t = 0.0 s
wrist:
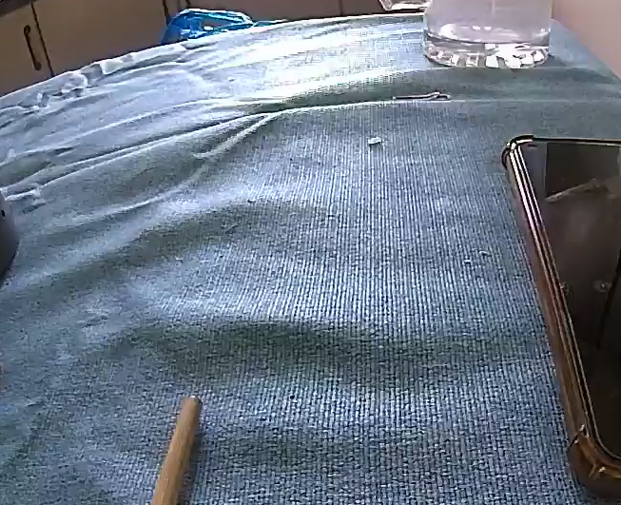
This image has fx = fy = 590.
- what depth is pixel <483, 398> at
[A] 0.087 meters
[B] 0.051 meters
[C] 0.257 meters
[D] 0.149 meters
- D
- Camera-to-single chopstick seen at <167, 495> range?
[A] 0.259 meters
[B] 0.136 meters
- B
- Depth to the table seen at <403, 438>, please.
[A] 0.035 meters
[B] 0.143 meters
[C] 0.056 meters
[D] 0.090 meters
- B
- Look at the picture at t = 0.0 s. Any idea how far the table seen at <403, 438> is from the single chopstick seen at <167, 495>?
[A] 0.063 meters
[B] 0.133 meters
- A
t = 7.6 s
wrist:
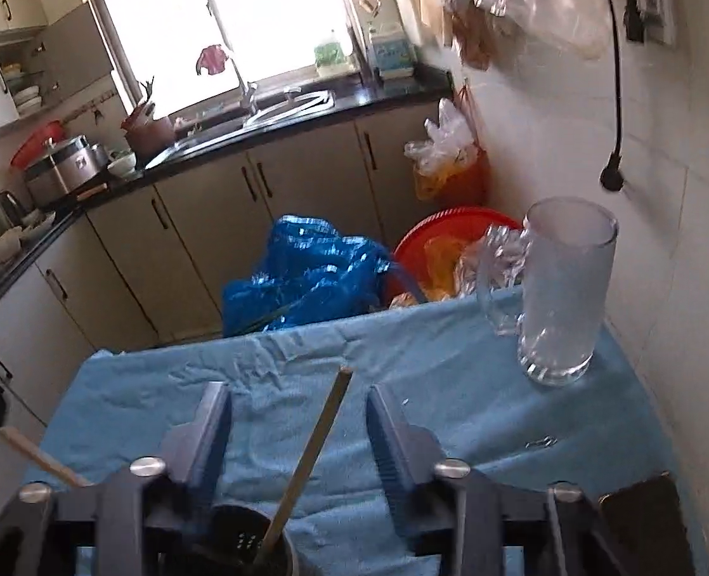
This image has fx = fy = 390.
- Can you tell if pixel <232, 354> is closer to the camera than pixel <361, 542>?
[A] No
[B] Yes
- A
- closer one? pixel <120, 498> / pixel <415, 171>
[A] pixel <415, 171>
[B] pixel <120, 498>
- B
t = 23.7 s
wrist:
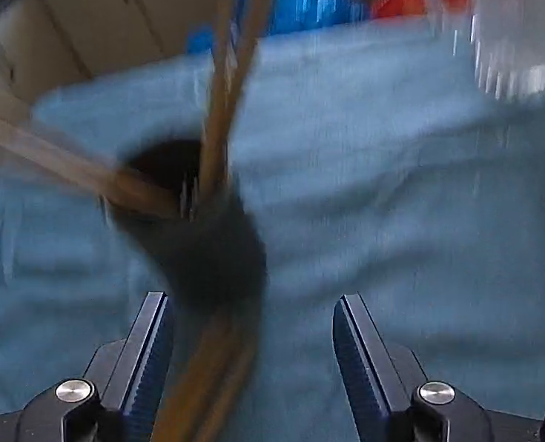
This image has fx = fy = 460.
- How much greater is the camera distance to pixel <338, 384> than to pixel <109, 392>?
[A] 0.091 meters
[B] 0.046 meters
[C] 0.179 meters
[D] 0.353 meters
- C
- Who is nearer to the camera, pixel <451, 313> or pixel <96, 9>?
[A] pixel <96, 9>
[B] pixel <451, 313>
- B
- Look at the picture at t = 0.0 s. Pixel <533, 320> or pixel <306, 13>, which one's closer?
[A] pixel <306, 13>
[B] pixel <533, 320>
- B
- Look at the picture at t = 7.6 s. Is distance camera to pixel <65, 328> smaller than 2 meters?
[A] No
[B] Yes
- B
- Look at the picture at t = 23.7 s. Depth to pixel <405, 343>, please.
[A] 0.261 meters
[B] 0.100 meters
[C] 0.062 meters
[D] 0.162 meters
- A
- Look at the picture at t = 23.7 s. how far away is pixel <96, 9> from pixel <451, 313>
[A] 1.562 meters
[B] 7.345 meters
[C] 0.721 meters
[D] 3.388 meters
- A
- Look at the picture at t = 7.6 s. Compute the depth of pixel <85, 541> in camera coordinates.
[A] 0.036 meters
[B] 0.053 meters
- B
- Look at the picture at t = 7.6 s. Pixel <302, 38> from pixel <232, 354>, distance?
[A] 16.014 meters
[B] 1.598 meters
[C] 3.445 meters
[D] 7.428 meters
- B
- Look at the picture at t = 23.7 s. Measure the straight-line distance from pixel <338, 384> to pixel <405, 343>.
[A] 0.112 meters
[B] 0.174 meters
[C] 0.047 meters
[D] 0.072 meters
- C
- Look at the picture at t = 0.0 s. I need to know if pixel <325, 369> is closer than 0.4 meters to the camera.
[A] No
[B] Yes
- B
